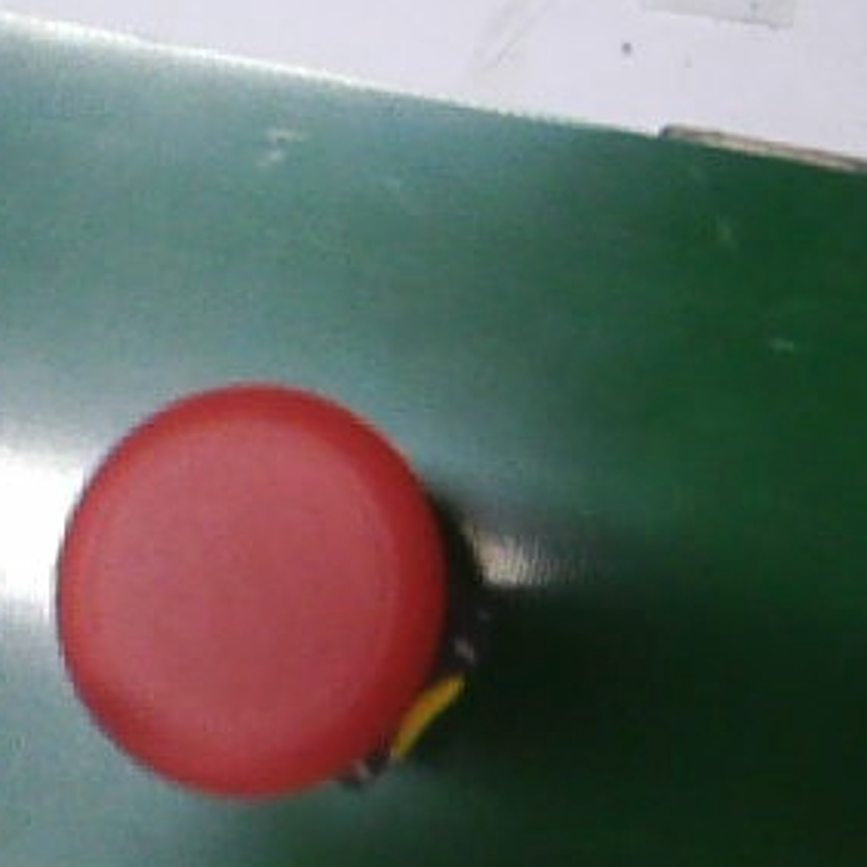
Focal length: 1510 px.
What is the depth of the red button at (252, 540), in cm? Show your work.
Actual span ≈ 3.5 cm
Opposite edges: (252, 385), (252, 794)
Span in pixels = 794 − 385 = 409 px
Distance = focal length × actual span / span in pixels = 1510 × 3.5 / 409 = 12.9 cm
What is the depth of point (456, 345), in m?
0.22
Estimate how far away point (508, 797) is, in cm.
20.7
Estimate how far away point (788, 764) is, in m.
0.21
